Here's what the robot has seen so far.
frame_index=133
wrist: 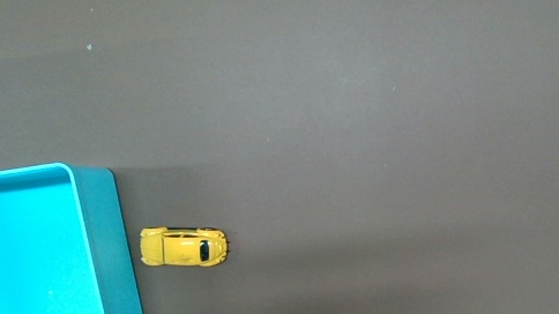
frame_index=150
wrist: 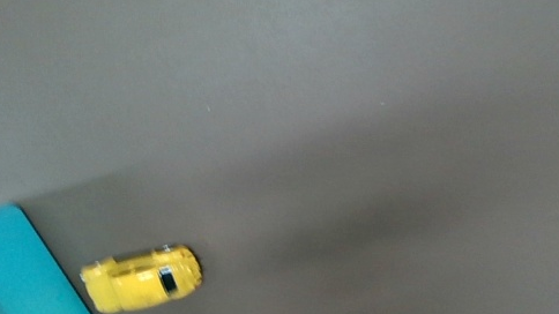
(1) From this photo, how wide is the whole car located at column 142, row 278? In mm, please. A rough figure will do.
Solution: 49
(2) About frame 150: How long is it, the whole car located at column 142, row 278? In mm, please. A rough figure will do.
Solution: 103
